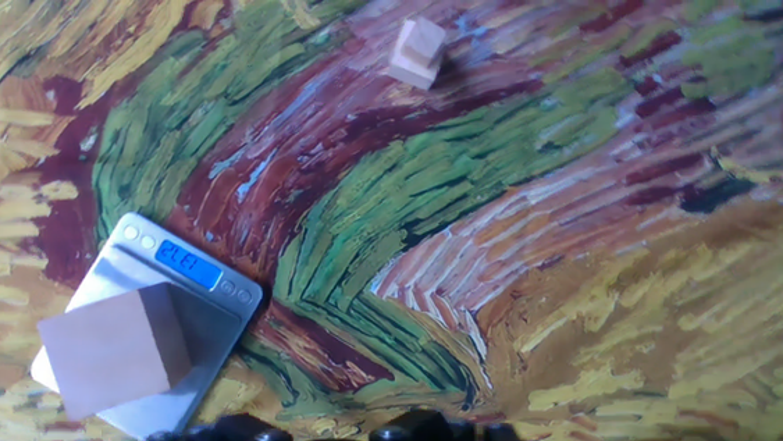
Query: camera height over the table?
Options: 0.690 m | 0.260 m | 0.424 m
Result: 0.424 m
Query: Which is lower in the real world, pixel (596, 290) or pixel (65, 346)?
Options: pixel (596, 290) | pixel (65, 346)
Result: pixel (596, 290)
